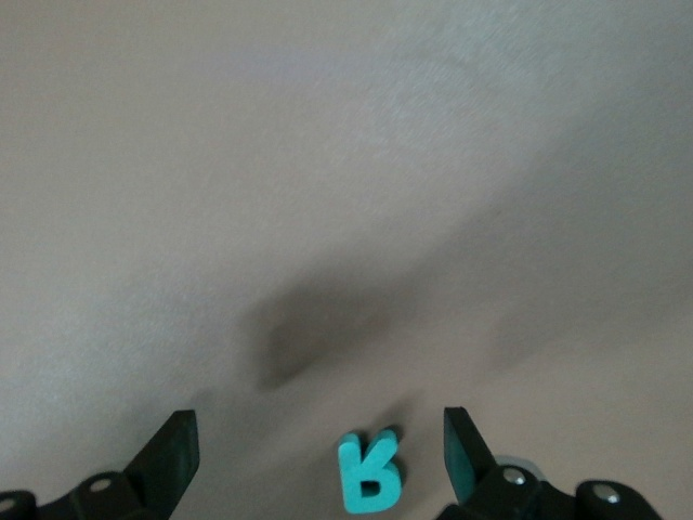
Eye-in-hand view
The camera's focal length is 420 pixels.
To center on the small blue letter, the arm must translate right.
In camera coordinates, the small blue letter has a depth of 0.191 m.
